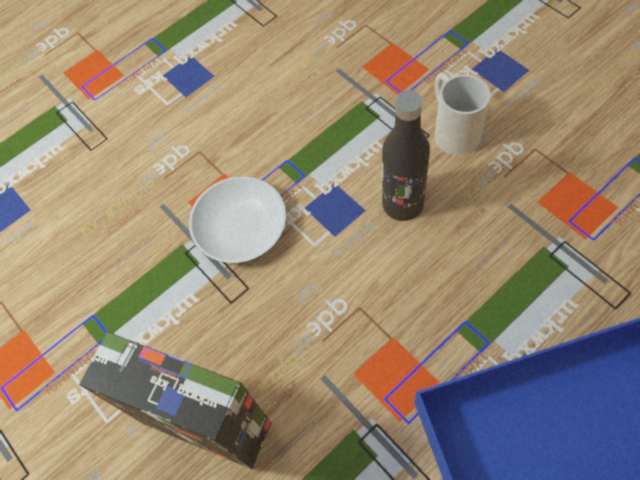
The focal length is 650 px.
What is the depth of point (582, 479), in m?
0.756
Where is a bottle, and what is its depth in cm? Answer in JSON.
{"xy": [405, 160], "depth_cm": 79.9}
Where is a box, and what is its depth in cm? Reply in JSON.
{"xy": [178, 399], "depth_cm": 63.8}
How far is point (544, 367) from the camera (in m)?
0.817
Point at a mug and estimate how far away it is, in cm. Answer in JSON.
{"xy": [458, 125], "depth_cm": 90.8}
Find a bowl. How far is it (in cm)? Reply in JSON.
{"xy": [237, 219], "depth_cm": 95.0}
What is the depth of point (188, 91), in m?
1.071
